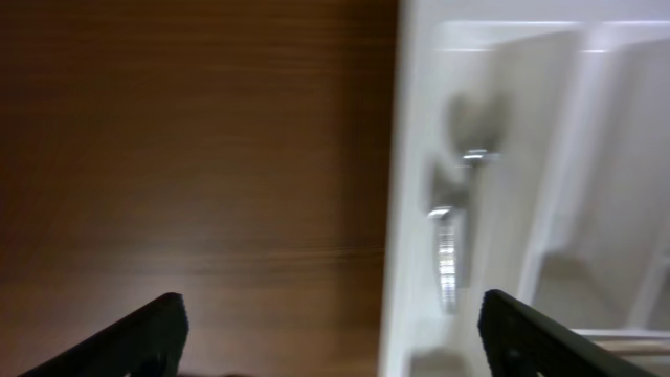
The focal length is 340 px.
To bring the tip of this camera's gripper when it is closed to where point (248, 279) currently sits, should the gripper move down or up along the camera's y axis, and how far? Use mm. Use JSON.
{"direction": "down", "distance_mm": 43}

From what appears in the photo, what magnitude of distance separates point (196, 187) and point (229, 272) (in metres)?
0.08

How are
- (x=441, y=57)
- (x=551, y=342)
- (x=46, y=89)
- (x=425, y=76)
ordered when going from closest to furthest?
(x=551, y=342)
(x=425, y=76)
(x=441, y=57)
(x=46, y=89)

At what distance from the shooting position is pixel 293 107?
0.787 feet

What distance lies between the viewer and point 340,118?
9.50 inches

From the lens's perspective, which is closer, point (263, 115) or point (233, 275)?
point (263, 115)

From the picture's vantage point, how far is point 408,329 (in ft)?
0.99

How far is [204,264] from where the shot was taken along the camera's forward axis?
11.29 inches

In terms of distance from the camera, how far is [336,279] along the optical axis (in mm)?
288

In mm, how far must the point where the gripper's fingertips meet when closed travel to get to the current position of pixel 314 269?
193

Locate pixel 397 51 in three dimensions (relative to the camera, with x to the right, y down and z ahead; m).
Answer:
(0.041, -0.091, 0.225)

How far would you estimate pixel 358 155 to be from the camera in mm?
250

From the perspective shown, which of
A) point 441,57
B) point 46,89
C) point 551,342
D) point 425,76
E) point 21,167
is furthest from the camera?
point 21,167

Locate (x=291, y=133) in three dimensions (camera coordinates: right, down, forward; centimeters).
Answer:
(-3.2, -4.0, 24.6)

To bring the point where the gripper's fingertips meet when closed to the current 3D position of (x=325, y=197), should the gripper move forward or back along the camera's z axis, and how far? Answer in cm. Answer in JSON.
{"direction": "forward", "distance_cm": 16.7}

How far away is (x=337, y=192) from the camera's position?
0.856ft

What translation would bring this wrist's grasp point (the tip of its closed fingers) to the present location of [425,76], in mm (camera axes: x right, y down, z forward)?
(50, -96, 92)

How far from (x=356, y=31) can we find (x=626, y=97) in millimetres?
185

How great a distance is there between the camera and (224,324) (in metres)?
0.31

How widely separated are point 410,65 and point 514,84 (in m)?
0.08

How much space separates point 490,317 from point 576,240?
23.0cm

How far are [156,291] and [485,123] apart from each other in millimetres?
303

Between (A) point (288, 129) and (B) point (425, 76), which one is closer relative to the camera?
(B) point (425, 76)

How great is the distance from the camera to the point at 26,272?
29.7 centimetres

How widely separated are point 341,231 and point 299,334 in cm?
11.2

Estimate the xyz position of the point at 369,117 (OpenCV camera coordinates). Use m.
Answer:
(0.023, -0.051, 0.240)
